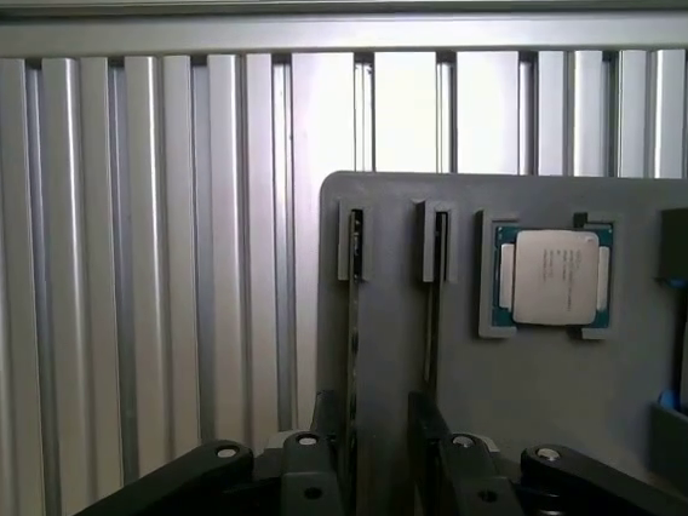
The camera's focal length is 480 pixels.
Question: I need the actual distance from the grey fixture @ 411,204 to the processor chip @ 552,277, not the on-screen one. I need it in cm.
Answer: 7.2 cm

Question: At what distance from the camera does the ram @ 353,326 appear? I need it in cm.
Answer: 22.0 cm

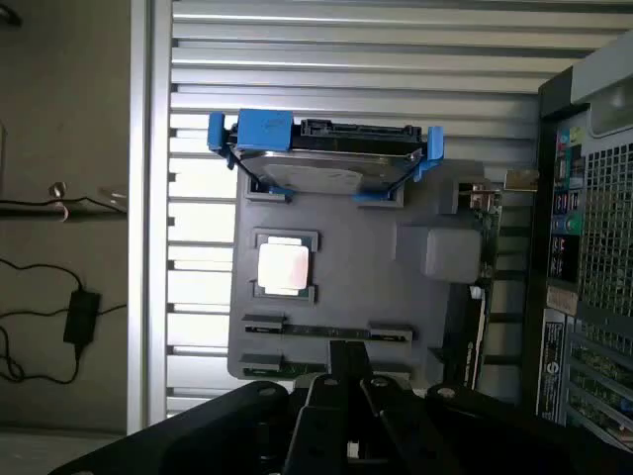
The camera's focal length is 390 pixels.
Question: I need the actual distance from the gray tray @ 396,298 to the hard drive @ 326,168, not the on-screen one. I need it in cm.
Answer: 16.6 cm

Question: At what distance from the camera does the ram @ 326,332 appear? I need it in cm.
Answer: 34.8 cm

